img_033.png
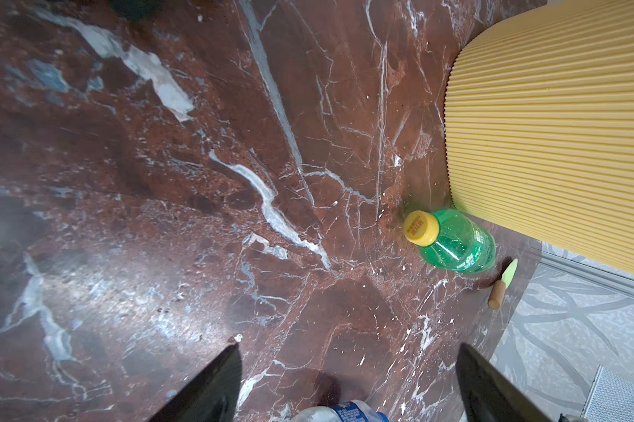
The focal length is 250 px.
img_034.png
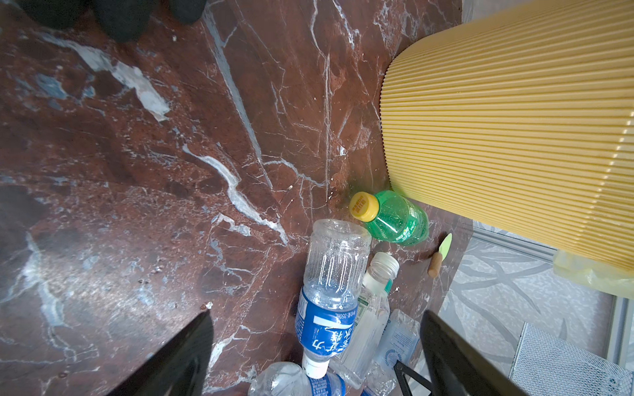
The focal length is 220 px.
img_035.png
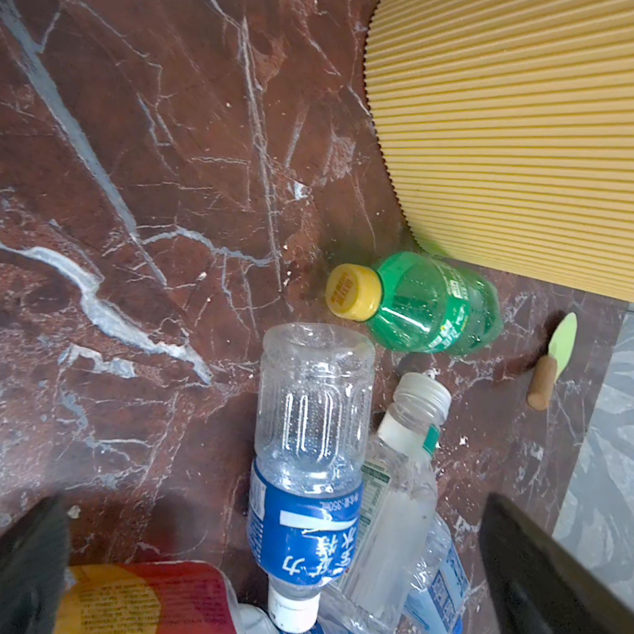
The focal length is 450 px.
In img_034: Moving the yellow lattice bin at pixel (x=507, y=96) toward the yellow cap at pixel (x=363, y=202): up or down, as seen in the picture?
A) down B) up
A
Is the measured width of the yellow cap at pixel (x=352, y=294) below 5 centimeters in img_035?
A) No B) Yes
B
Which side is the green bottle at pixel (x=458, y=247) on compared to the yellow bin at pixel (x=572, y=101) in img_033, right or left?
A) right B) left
B
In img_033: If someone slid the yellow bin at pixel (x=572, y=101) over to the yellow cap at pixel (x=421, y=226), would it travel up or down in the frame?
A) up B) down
B
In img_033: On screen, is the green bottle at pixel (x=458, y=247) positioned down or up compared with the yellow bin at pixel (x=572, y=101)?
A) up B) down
B
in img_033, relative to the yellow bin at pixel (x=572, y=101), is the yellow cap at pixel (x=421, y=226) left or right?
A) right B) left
B
